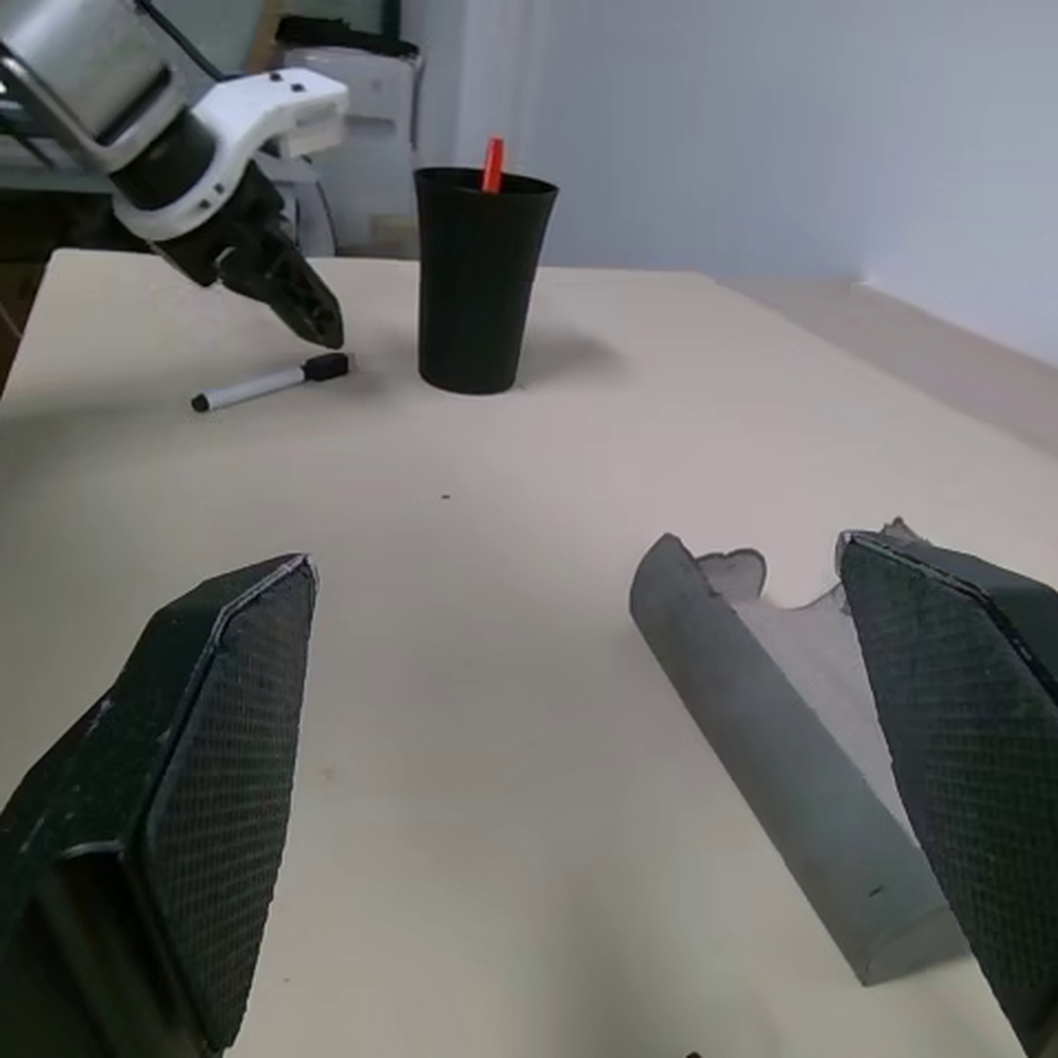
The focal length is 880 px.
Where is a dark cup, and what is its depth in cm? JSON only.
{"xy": [490, 303], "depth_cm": 47.2}
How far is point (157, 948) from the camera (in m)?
0.06
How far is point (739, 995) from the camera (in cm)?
19.9
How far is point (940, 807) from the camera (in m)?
0.08
